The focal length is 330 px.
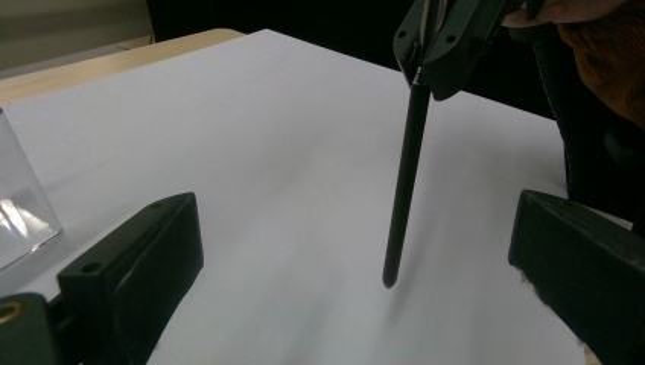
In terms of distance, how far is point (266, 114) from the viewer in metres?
0.361

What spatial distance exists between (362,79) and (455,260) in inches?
12.37

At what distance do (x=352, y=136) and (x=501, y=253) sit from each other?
0.179 meters

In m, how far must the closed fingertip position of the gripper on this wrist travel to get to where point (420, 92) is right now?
0.050

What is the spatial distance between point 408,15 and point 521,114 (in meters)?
0.415

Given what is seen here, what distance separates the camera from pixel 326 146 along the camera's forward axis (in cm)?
33.0

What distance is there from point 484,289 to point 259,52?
1.433 feet

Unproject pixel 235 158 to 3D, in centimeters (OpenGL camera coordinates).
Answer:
(-7.8, 2.1, -29.4)

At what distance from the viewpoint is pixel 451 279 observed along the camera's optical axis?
227mm

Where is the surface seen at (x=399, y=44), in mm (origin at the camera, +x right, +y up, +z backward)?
(28, 51, -122)

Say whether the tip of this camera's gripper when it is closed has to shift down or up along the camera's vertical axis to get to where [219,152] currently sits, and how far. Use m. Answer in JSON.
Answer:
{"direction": "up", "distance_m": 0.034}

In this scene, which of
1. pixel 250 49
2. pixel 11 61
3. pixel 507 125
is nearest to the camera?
pixel 507 125

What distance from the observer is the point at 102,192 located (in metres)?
0.240

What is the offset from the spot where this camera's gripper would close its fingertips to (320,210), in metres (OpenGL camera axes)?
(-0.012, -0.015, -0.146)

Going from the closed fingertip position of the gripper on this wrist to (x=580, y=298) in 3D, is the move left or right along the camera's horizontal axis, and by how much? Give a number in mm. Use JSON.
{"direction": "right", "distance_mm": 43}

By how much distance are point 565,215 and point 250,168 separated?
0.806ft

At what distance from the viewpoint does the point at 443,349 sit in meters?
0.188

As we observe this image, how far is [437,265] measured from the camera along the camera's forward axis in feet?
0.771

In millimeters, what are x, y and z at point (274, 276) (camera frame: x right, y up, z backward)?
(-31, -59, -208)

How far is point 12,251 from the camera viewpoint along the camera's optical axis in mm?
183

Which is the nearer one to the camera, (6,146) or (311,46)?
(6,146)

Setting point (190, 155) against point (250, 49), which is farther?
point (250, 49)

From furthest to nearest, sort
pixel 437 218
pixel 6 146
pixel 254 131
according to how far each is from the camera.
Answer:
1. pixel 254 131
2. pixel 437 218
3. pixel 6 146

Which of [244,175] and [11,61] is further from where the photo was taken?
[11,61]

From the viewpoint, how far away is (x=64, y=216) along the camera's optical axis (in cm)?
21.8

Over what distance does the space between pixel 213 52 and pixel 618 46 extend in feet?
1.462

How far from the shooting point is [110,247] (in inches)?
2.31
